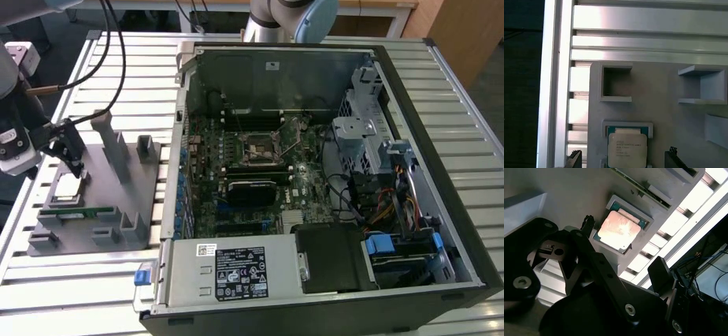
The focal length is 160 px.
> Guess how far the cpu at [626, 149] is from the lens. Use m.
0.176m
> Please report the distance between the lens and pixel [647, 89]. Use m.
0.197m
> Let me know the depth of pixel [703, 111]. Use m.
0.196m
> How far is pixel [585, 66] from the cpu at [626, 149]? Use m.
0.112m
